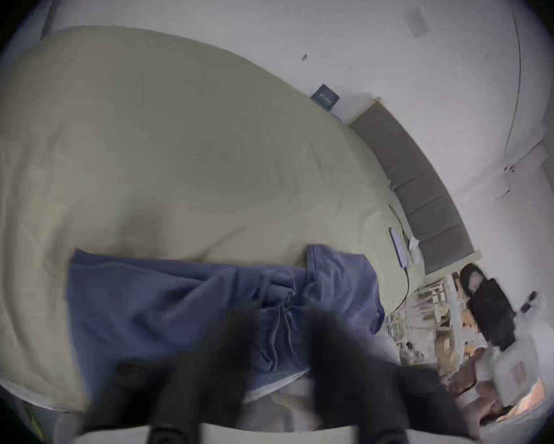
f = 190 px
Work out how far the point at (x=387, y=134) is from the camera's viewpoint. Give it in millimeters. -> Around 950 mm.
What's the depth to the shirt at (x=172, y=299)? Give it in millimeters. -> Somewhere near 131 mm.
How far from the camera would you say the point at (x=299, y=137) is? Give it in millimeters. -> 494 mm, roughly.
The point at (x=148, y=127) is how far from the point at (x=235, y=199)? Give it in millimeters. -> About 178 mm apart.
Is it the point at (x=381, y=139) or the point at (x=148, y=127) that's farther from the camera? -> The point at (x=381, y=139) lies farther out.
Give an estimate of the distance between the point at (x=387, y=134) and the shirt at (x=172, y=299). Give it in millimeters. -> They're about 1290 mm apart.
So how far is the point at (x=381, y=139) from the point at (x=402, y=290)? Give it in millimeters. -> That's roughly 929 mm.
